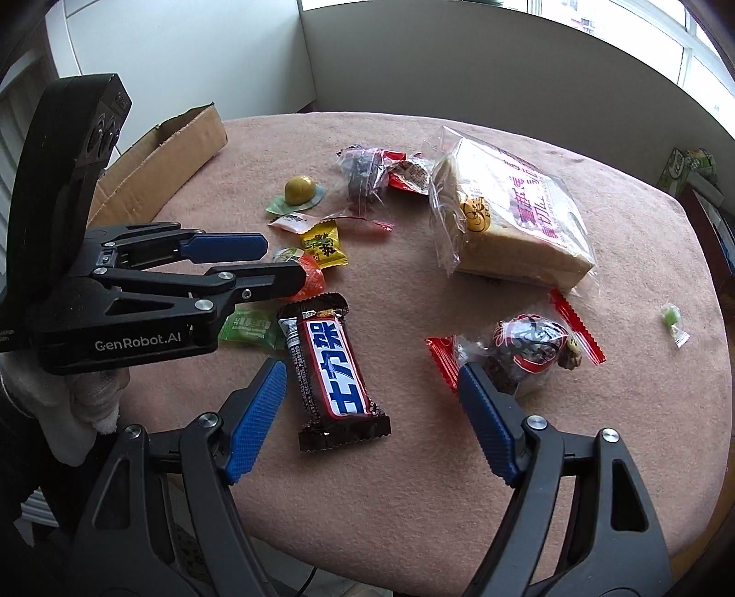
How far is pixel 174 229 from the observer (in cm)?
14.9

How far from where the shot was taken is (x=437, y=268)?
175mm

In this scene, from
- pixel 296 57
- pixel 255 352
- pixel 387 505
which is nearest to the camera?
pixel 387 505

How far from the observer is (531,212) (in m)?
0.134

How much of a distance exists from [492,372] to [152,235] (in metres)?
0.197

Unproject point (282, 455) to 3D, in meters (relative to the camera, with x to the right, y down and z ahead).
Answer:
(-0.044, 0.083, 0.120)

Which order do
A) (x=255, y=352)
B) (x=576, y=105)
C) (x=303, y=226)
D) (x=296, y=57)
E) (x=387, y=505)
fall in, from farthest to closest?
(x=296, y=57) > (x=576, y=105) > (x=303, y=226) > (x=255, y=352) > (x=387, y=505)

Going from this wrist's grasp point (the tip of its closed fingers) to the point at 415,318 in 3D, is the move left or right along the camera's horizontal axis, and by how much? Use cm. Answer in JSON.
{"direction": "right", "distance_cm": 2.5}

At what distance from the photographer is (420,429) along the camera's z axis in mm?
123

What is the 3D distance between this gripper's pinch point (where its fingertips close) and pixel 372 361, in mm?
16

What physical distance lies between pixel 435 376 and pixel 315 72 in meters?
0.906

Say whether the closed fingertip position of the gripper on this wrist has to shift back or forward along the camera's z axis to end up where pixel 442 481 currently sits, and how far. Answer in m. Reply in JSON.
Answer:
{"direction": "back", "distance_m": 0.022}

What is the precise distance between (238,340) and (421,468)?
123 millimetres

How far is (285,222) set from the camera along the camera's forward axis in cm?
20.3

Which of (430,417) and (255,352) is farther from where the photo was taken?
(255,352)

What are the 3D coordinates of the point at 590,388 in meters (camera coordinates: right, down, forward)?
(0.127, 0.056, 0.118)

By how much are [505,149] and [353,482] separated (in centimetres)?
32.3

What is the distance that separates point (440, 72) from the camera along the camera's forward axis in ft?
1.832

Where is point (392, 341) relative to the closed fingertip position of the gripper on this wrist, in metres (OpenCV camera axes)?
(0.012, -0.009, 0.021)

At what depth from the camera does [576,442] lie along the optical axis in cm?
6.1

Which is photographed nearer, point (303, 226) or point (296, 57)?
point (303, 226)

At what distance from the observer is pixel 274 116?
0.359 meters

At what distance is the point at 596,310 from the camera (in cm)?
14.4

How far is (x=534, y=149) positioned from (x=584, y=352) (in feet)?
0.812

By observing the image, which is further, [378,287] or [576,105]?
[576,105]

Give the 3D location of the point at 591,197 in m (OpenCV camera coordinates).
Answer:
(0.222, -0.093, 0.207)
